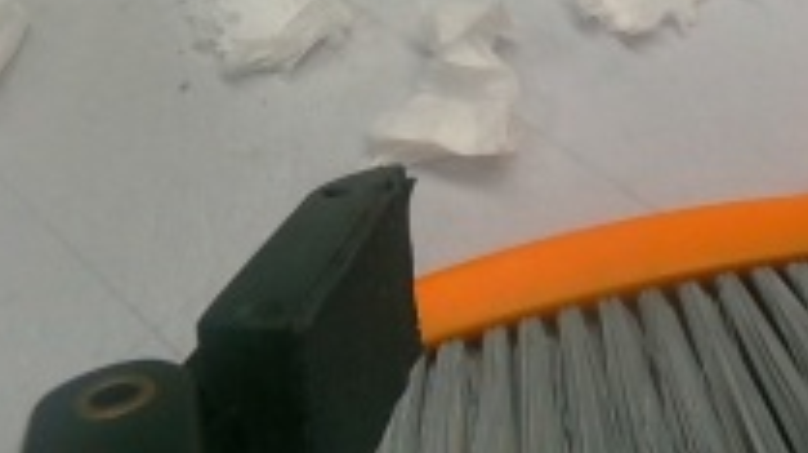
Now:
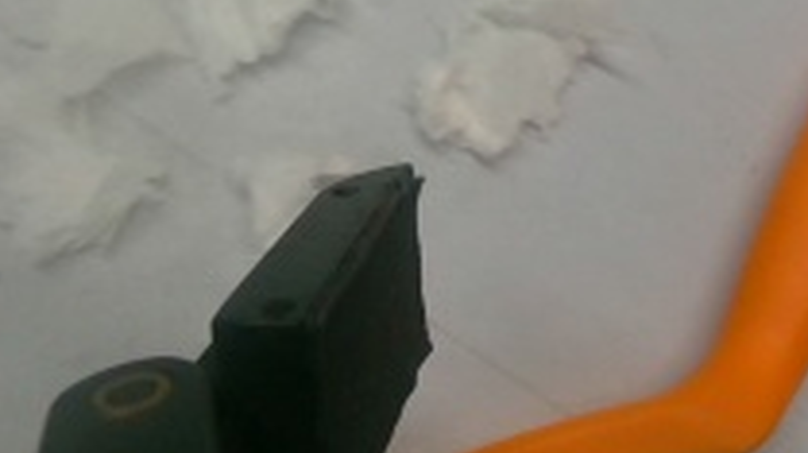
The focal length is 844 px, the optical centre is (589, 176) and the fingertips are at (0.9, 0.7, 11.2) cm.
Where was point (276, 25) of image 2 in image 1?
out of view
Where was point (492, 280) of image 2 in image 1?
[632, 129]
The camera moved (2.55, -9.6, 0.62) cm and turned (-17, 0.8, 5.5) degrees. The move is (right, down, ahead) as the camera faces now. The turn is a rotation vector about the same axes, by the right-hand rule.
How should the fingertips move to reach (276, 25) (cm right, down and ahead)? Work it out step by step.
In image 1: out of view, so can't triangulate
Estimated depth ≈ 19.8 cm
Right of the camera = (x - centre x) * depth / focal length = (276 - 589) * 19.8 / 844 = -7.3 cm
Down from the camera = (y - centre y) * depth / focal length = (25 - 176) * 19.8 / 844 = -3.5 cm
Offset = (right, down, depth) - fingertips = (-7.3, -3.5, 19.8) - (0.9, 0.7, 11.2) = (-8.2, -4.2, 8.6) cm
Between the fingers? no
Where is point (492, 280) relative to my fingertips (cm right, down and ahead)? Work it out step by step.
In image 1: (632, 129)
Lens distortion: small
Corrected for the turn = (632, 129) rotated by (17, -0.8, -5.5) degrees = (605, -138)
Shift in y = -138 - 280 = -418 px
Pixels from centre = -138 - 176 = -314 px
Depth = (focal length * move down - pixels from centre * move ahead) / shift = (844 * (-9.6) - (-314) * 0.62) / (-418) = (-8102.4 - (-194.68)) / (-418) = -7907.72 / (-418) = 18.9 cm
Right of the camera = (x - centre x) * depth / focal length = (492 - 589) * 18.9 / 844 = -2.2 cm
Down from the camera = (y - centre y) * depth / focal length = (280 - 176) * 18.9 / 844 = 2.3 cm
Offset = (right, down, depth) - fingertips = (-2.2, 2.3, 18.9) - (0.9, 0.7, 11.2) = (-3.1, 1.6, 7.7) cm
Between the fingers? no
